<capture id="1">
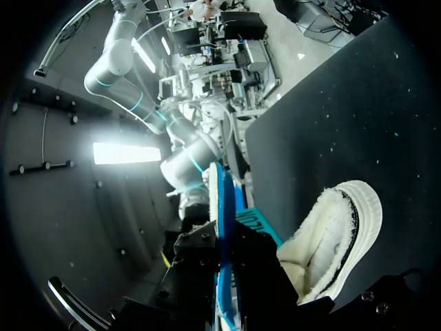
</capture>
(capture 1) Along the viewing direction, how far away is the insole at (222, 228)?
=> 0.3 ft
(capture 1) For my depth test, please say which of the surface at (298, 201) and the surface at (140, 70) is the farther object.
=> the surface at (140, 70)
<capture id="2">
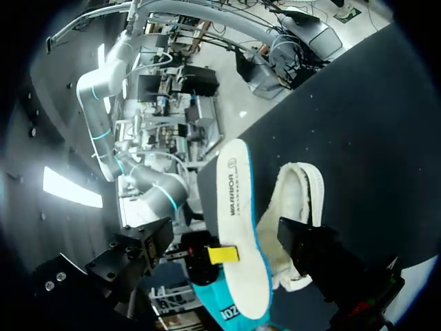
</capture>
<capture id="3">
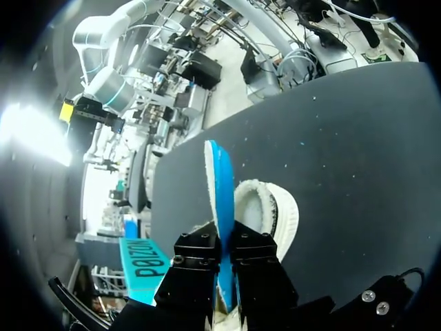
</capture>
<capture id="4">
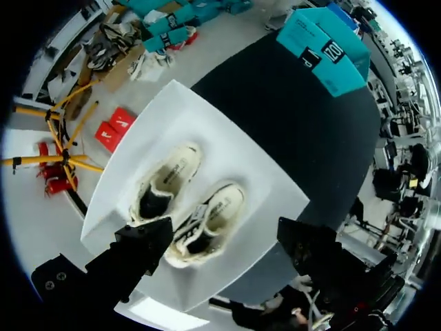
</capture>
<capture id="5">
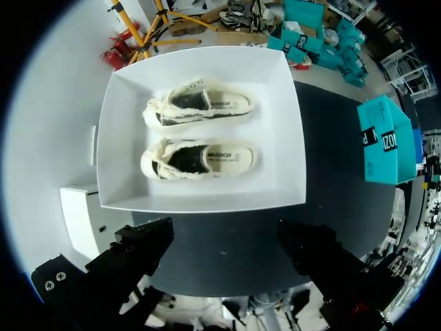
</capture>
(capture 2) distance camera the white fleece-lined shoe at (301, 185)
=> 0.7 ft
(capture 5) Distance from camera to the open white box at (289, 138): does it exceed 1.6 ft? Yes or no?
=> no
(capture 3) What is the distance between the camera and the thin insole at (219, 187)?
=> 0.3 ft
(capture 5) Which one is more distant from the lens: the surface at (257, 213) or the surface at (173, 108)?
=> the surface at (257, 213)
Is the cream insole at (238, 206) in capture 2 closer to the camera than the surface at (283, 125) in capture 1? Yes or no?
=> yes
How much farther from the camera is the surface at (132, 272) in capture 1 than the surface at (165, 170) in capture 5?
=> 5.9 ft
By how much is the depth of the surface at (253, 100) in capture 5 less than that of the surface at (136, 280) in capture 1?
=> 5.5 ft
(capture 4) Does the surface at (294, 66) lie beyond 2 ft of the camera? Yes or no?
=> no
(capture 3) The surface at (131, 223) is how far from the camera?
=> 3.7 ft
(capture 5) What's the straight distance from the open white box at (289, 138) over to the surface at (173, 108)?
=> 0.8 ft
